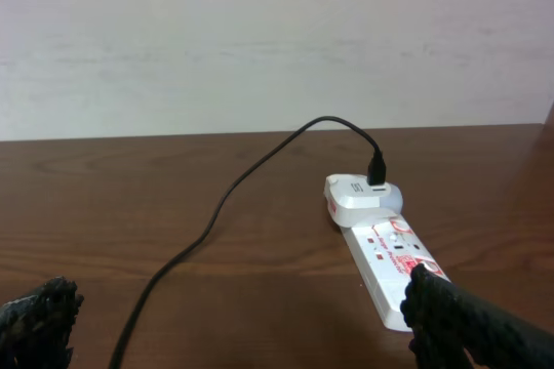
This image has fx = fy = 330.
Measured at the fingertips, my distance to the white adapter located at <364, 206> is 0.268 m.
